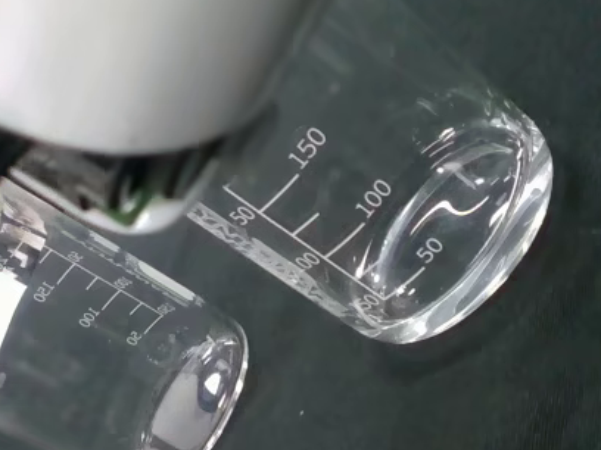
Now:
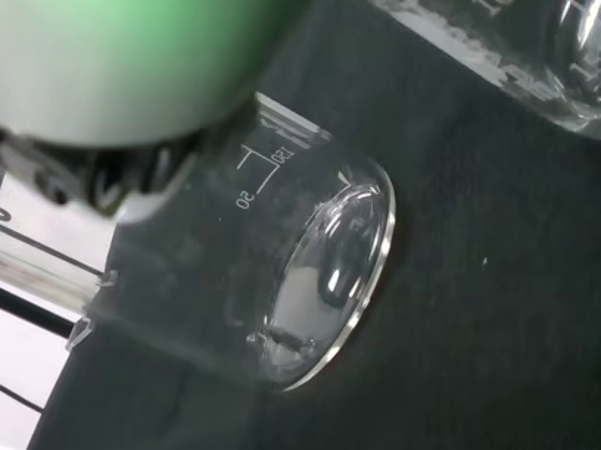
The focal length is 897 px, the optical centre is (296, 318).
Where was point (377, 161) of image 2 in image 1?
[237, 321]
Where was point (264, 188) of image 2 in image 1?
[149, 331]
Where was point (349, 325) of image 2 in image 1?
[207, 447]
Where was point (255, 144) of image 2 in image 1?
[145, 299]
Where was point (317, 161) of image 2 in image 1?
[191, 317]
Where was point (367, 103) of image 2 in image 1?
[235, 267]
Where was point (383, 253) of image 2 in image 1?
[237, 392]
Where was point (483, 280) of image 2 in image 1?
[300, 426]
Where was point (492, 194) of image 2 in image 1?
[312, 364]
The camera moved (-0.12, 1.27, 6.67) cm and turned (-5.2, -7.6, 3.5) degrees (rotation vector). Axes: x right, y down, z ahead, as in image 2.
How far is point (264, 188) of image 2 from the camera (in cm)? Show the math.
Match in image 1: (149, 331)
Lens distortion: small
With the camera's turn undone = (149, 331) rotated by (5.2, 7.6, -3.5) degrees = (268, 255)
Parallax in y = 255 - 188 = 67 px
Pixels from centre = 255 - 318 = -63 px
Depth = (focal length * move down - pixels from centre * move ahead) / parallax = (897 * 1.27 - (-63) * 6.67) / 67 = (1139.19 - (-420.21)) / 67 = 1559.4 / 67 = 23.3 cm
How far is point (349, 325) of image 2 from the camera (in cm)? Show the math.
Match in image 1: (207, 447)
Lens distortion: small
With the camera's turn undone = (207, 447) rotated by (5.2, 7.6, -3.5) degrees = (332, 366)
Parallax in y = 366 - 325 = 41 px
Pixels from centre = 366 - 318 = 48 px
Depth = (focal length * move down - pixels from centre * move ahead) / parallax = (897 * 1.27 - 48 * 6.67) / 41 = (1139.19 - 320.16) / 41 = 819.03 / 41 = 20.0 cm
